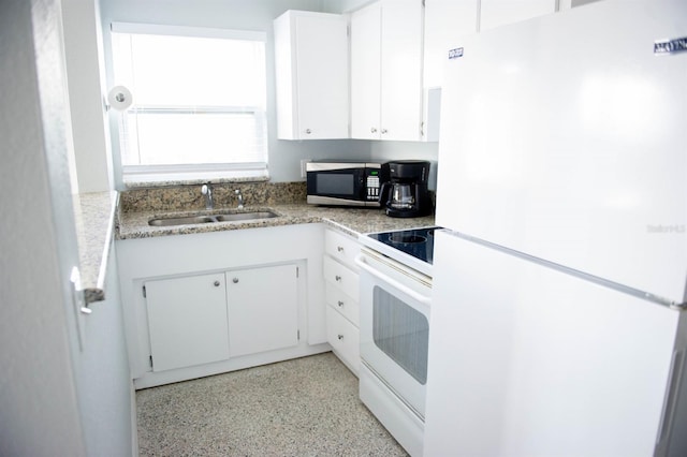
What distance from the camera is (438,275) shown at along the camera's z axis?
1.63m

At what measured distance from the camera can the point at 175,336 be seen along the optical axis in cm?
266

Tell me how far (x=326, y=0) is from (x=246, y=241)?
172cm

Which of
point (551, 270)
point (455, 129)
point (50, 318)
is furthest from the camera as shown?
point (455, 129)

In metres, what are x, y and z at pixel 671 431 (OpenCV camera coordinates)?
(0.66, 0.41, 0.98)

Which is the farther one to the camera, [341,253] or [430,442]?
[341,253]

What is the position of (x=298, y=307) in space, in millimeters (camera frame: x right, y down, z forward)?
(-265, 469, 2926)

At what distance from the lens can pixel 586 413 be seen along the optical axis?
1117 mm

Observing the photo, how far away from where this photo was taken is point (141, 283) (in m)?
2.55

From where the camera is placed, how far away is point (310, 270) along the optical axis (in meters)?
2.89

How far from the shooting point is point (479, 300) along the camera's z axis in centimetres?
144

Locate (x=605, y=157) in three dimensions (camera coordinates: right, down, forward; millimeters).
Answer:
(543, -148, 1017)

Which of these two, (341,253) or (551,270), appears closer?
(551,270)

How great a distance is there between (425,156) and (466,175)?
4.93ft

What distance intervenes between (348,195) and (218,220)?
33.3 inches

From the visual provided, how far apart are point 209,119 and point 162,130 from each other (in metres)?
0.30

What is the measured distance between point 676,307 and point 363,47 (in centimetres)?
238

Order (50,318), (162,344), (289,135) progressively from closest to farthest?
1. (50,318)
2. (162,344)
3. (289,135)

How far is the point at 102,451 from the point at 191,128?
8.07ft

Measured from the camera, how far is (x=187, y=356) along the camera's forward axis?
2703 millimetres

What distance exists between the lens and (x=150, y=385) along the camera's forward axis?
106 inches

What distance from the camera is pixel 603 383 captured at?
1069mm

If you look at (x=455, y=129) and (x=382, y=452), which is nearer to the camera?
(x=455, y=129)
